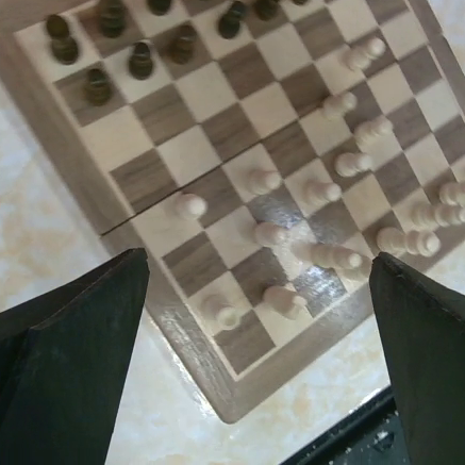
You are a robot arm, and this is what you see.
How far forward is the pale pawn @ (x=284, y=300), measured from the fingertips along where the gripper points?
4cm

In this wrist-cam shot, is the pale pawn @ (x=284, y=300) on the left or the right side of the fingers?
Right

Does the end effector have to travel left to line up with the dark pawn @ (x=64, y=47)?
Yes

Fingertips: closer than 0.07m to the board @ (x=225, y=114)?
No

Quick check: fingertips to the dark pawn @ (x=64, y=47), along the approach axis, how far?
13cm

